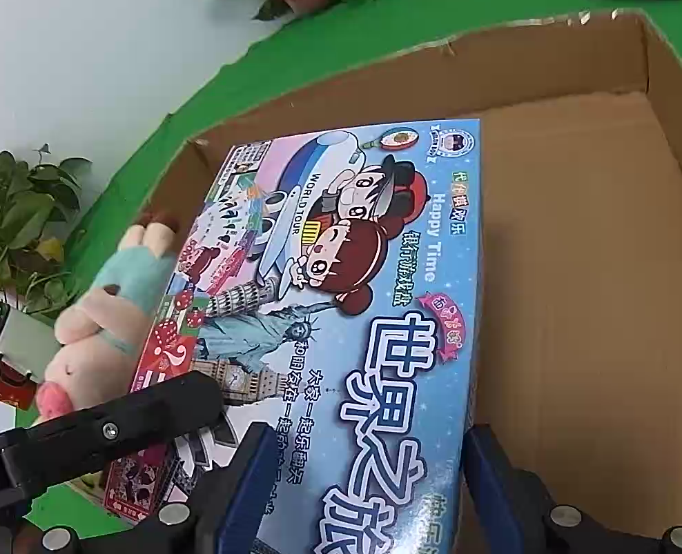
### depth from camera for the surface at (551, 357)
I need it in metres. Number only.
0.188

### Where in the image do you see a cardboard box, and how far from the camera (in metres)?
(598, 291), 0.193 m

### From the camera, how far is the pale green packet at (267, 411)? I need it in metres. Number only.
Not found

